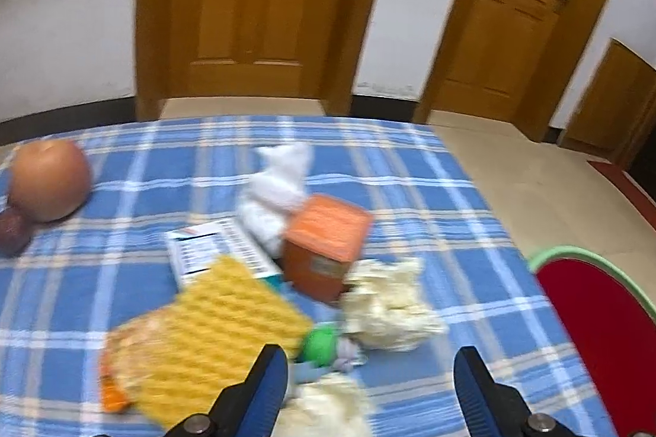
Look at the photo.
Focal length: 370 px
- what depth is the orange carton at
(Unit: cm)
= 20.9
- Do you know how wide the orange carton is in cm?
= 4.4
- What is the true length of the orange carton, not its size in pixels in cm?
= 6.4
